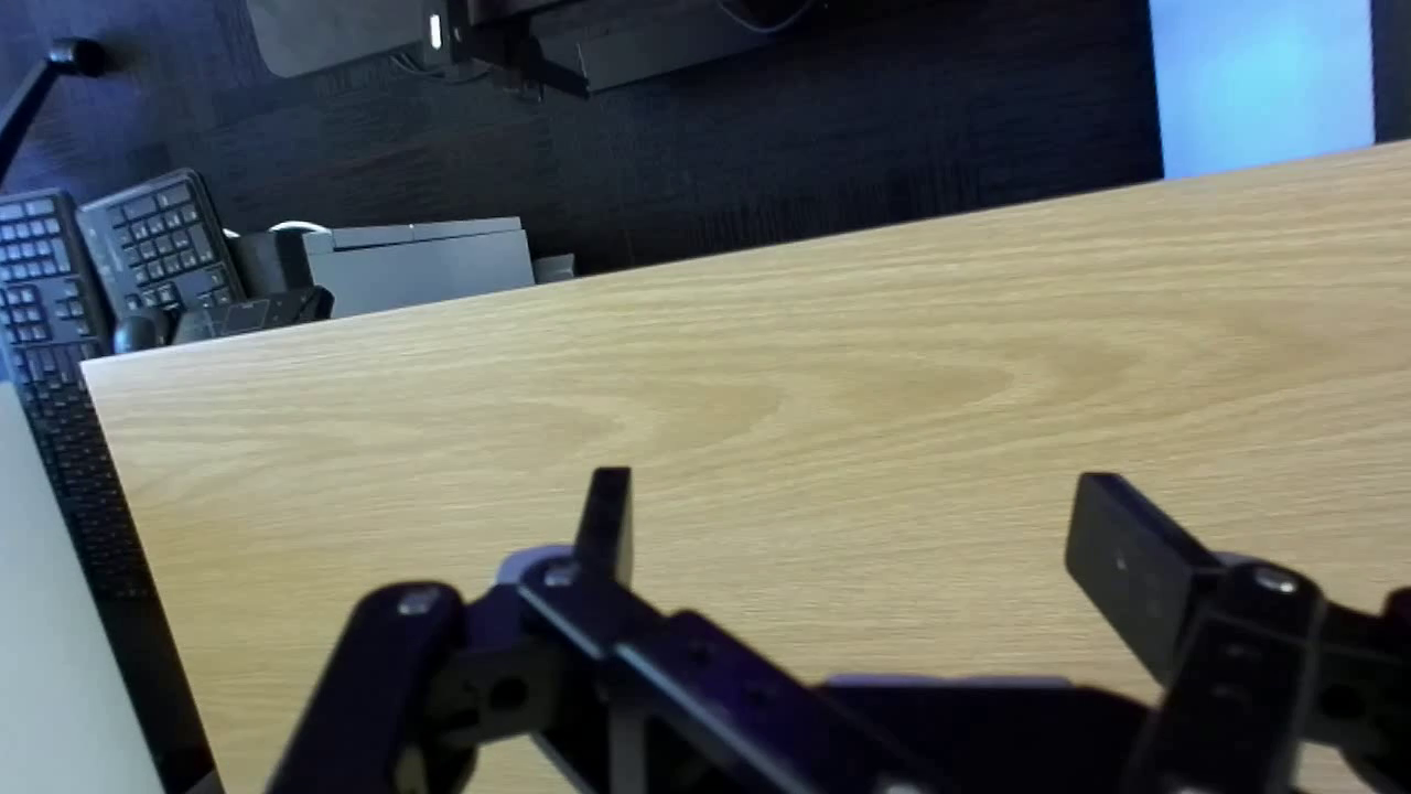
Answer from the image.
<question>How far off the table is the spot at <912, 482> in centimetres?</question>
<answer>approx. 0.0 centimeters</answer>
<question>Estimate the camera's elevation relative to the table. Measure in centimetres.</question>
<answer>approx. 45.8 centimeters</answer>
